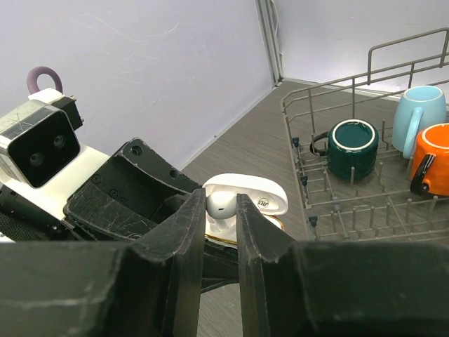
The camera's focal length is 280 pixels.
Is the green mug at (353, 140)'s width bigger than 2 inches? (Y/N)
Y.
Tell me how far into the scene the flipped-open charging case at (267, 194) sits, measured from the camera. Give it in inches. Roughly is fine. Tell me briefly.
Around 6 inches.
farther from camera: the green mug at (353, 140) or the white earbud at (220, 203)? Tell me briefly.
The green mug is the more distant one.
